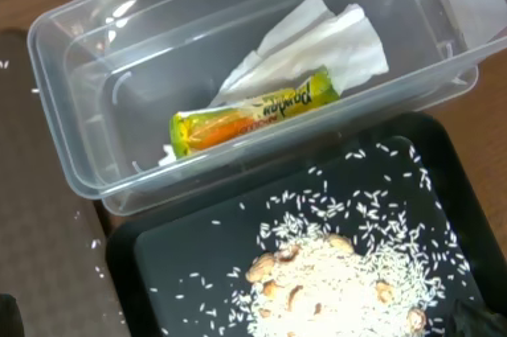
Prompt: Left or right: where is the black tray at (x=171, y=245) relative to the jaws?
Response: left

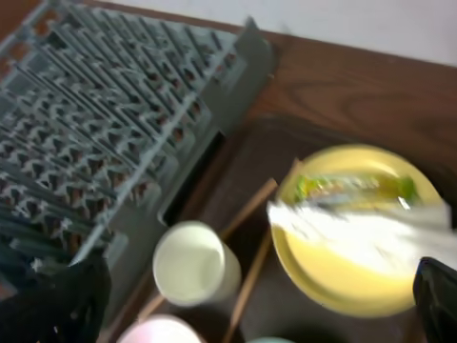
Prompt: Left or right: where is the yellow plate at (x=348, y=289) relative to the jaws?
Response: right

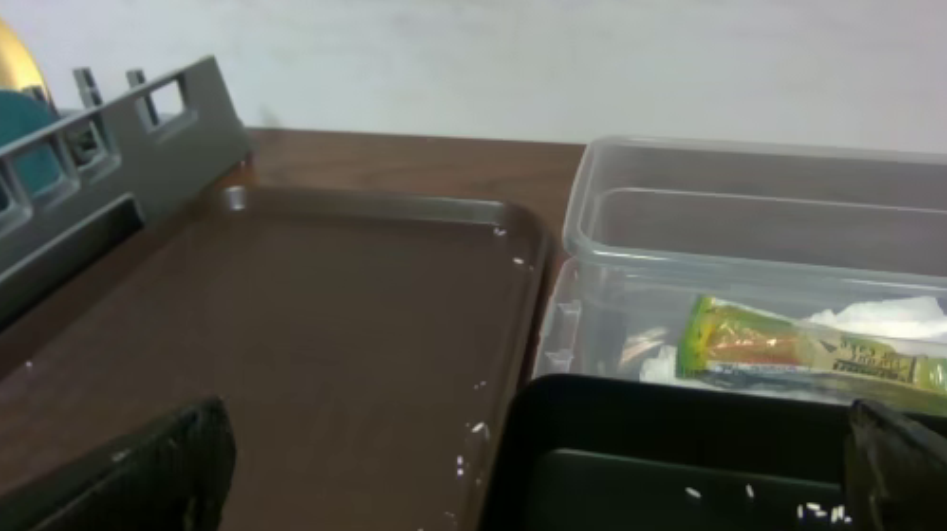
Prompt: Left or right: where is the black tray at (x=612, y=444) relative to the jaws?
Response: right

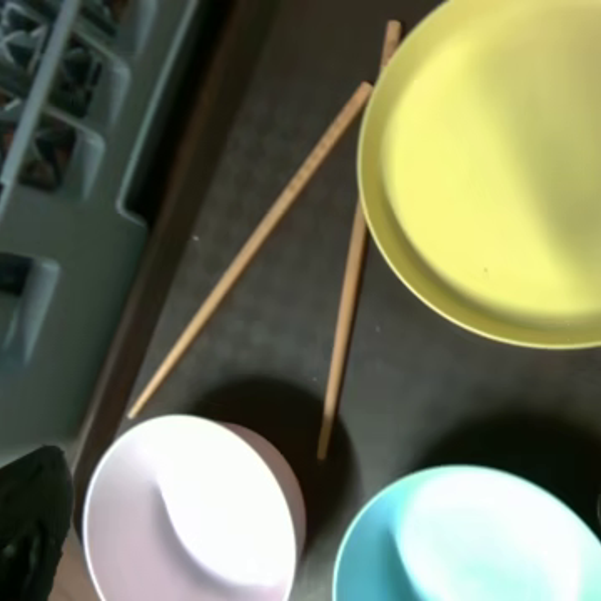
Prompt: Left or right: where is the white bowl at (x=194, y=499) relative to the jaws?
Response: left

